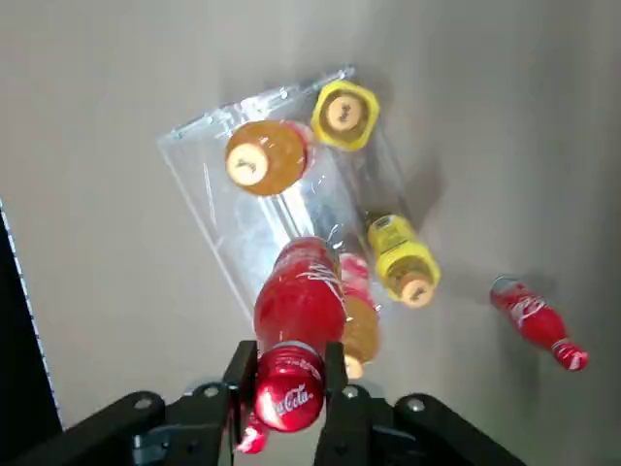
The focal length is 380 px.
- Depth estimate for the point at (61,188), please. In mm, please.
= 606
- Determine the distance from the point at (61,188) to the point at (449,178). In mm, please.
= 609
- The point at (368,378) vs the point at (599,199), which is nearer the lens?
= point at (599,199)
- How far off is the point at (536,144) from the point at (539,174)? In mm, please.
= 43
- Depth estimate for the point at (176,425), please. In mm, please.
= 89
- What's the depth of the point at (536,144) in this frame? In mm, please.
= 518
